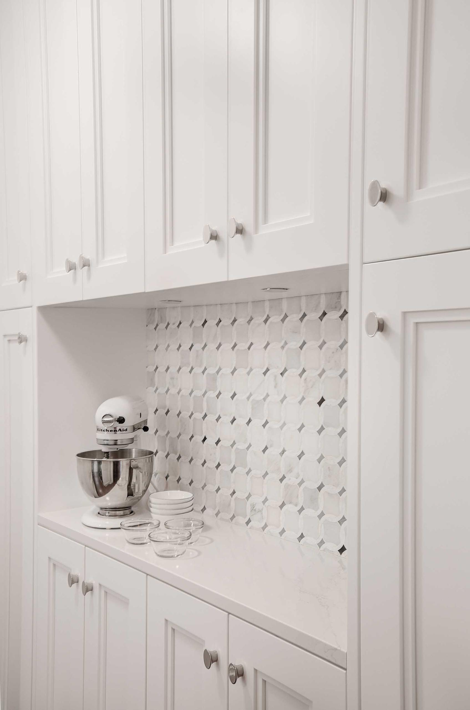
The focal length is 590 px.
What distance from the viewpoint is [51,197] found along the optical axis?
1.85 metres

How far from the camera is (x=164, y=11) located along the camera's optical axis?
1383mm

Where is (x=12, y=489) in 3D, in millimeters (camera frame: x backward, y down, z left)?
(-2076, 469, 775)

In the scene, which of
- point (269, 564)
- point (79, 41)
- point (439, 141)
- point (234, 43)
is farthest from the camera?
point (79, 41)

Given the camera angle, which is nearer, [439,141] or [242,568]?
[439,141]

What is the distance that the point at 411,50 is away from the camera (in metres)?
0.86

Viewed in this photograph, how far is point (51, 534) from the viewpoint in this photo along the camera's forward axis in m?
1.85

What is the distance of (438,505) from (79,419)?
1442 millimetres

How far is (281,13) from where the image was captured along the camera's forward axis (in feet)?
3.62

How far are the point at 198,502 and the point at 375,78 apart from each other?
139 cm

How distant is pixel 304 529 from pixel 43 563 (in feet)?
2.86

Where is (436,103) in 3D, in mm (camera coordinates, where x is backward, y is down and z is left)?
(-833, -351, -282)

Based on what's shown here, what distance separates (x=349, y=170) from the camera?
97cm

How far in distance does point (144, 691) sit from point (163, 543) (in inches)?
13.5

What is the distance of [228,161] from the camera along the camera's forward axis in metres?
1.23

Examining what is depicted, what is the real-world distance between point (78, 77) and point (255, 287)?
34.8 inches

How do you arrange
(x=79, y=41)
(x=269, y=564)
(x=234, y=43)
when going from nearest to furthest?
(x=234, y=43), (x=269, y=564), (x=79, y=41)

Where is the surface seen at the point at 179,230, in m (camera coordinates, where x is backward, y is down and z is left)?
(-1.38, -0.29, 0.13)

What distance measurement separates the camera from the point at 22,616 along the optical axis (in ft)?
6.57

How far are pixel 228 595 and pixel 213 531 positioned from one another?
0.50m

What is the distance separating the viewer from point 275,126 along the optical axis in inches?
44.4

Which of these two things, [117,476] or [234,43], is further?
[117,476]
